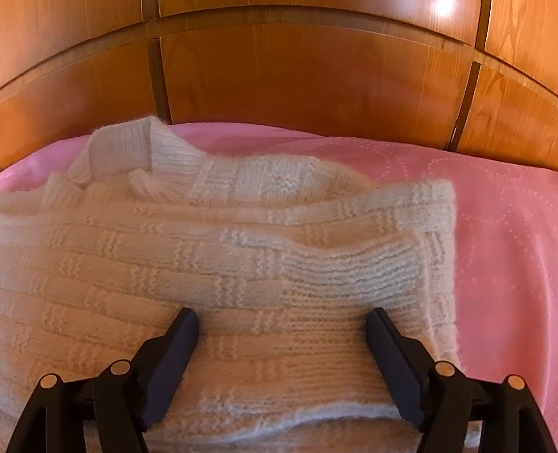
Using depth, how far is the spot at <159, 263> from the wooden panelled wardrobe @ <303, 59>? Around 0.295 meters
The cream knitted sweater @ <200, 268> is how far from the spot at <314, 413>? Around 0.081 meters
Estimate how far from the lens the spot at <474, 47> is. Around 0.264 meters
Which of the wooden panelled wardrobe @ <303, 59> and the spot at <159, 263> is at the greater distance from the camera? The wooden panelled wardrobe @ <303, 59>
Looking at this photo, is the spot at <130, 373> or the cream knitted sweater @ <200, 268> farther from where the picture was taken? The cream knitted sweater @ <200, 268>
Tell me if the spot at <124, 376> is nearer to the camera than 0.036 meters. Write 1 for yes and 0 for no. 0
